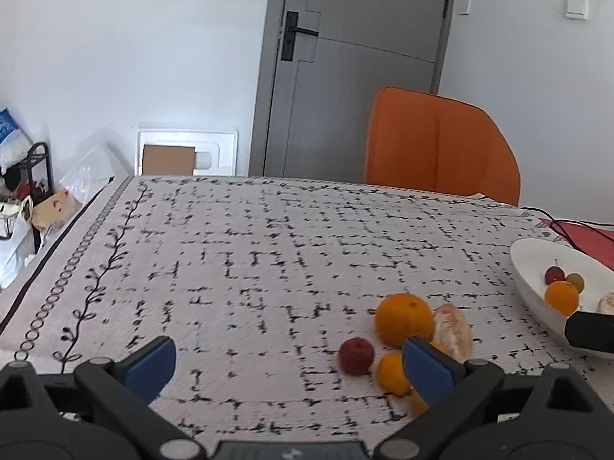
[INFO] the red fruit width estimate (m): 0.024
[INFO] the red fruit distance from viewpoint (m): 0.226
